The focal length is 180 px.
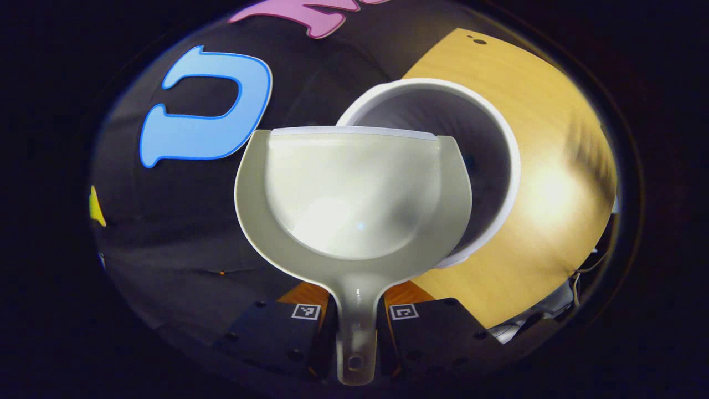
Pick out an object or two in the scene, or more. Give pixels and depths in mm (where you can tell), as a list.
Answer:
- garbage bin (498, 138)
- dustpan (354, 194): 161 mm

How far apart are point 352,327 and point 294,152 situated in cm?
17.7

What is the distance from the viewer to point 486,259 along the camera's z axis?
0.308 metres

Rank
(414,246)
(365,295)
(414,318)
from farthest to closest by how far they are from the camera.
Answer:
(414,246) > (365,295) > (414,318)

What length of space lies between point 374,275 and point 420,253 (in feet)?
0.144

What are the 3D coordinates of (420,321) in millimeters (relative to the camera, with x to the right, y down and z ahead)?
(31, 63, 62)

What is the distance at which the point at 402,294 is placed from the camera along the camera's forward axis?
3.79 inches

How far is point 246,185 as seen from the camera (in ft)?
0.444

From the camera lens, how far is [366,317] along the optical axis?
0.316 ft

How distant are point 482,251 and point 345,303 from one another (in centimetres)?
37.3

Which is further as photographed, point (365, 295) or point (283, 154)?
point (283, 154)

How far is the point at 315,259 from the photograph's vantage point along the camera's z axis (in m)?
0.141

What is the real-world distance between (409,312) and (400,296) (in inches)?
0.97

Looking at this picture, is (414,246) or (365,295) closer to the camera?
(365,295)

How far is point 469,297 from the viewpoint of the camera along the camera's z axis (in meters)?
0.322

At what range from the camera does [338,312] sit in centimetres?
9.6

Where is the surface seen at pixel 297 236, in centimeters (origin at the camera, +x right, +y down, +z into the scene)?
(-5.3, 3.6, 15.5)

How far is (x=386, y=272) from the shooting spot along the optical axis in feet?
0.400
